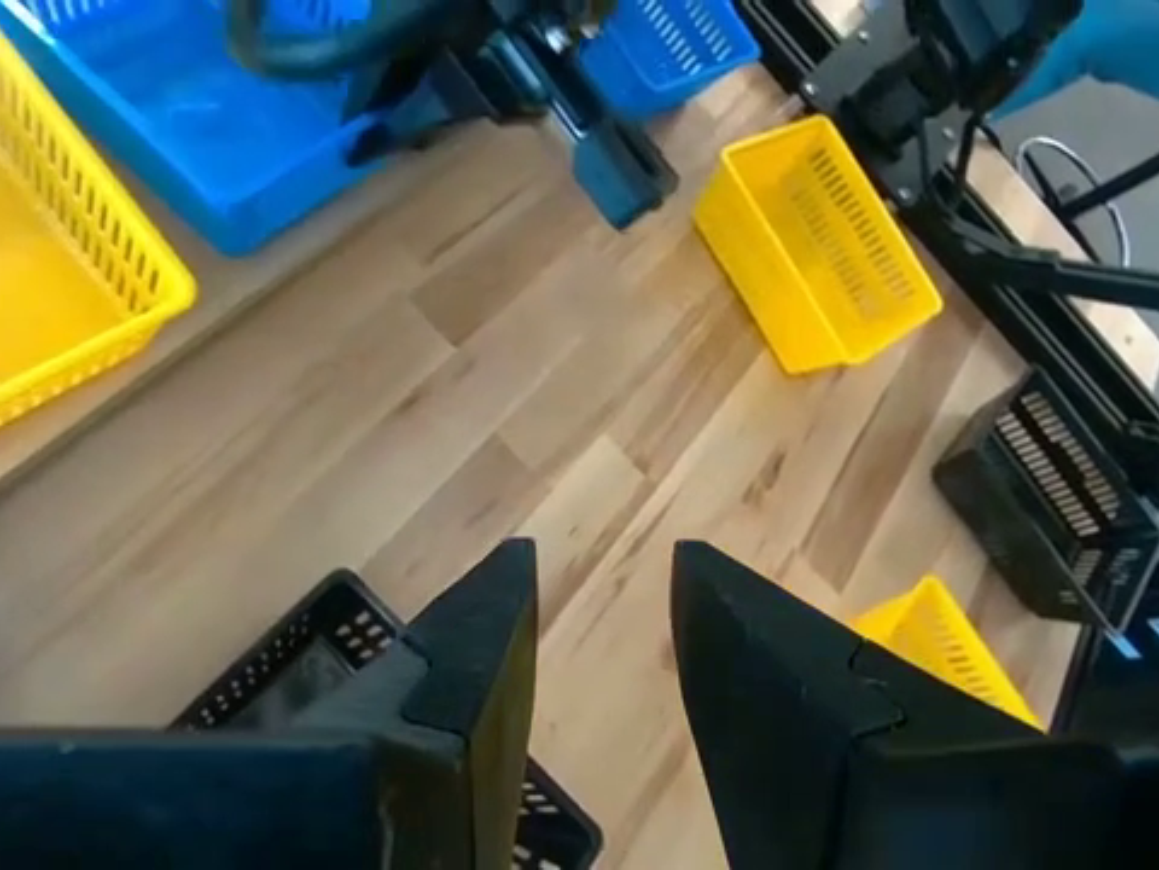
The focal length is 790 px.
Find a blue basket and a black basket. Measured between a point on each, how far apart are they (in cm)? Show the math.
Blue basket: at (233, 141), depth ≈ 36.5 cm
Black basket: at (1037, 491), depth ≈ 56.3 cm
Difference in the image plane ≈ 53.3 cm
Depth difference = 56.3 - 36.5 = 19.8 cm
Total distance = sqrt(difference in the image plane^2 + depth difference^2) = sqrt(53.3^2 + 19.8^2) = 56.9 cm
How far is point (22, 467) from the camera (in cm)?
28.2
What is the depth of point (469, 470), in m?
0.401
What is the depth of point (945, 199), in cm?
61.4
